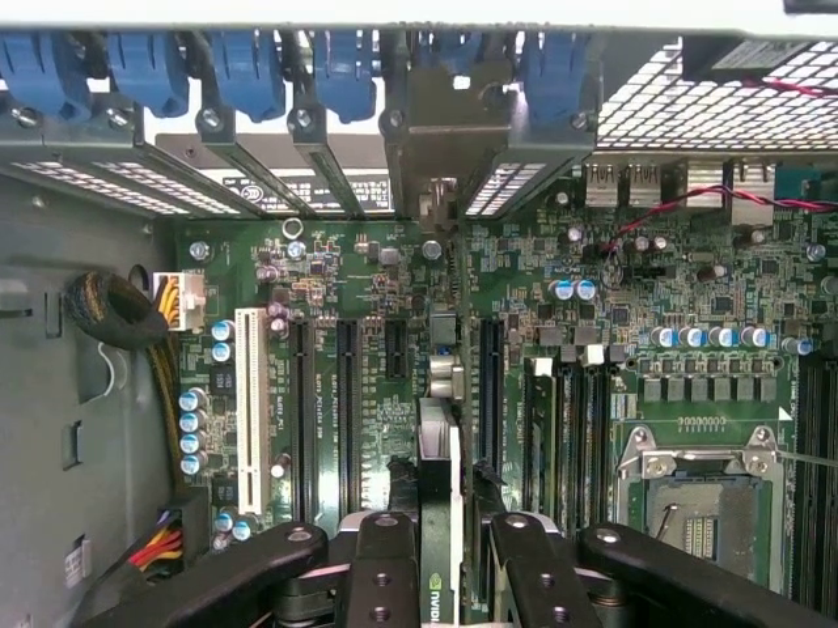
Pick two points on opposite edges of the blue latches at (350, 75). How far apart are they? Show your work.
Physical span ~ 1.1 cm
Endpoints: (315, 78), (371, 74)
Apparent span = sqrt((371 - 315)**2 + (78 - 74)**2) = 56 px
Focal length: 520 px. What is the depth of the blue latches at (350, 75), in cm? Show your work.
Depth = focal length * physical span / apparent span = 520 * 1.1 / 56 = 10.2 cm
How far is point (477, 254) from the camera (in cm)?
22.4
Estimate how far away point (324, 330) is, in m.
0.22
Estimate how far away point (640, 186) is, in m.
0.21
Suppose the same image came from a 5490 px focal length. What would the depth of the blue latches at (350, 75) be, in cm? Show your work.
Depth = focal length * physical span / apparent span = 5490 * 1.1 / 56 = 107.8 cm
